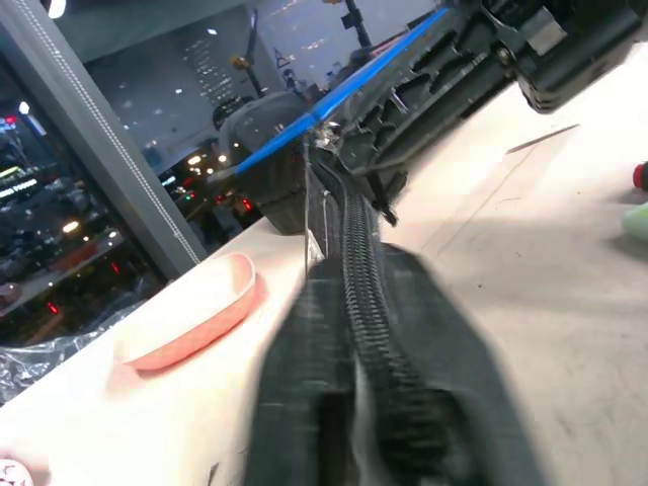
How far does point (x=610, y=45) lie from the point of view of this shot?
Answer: Its depth is about 106 millimeters.
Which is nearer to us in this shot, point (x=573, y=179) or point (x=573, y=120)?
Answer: Looks like point (x=573, y=179).
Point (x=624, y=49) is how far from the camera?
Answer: 109 millimeters, roughly.
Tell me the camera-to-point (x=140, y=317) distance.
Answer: Looks like 403 millimeters.
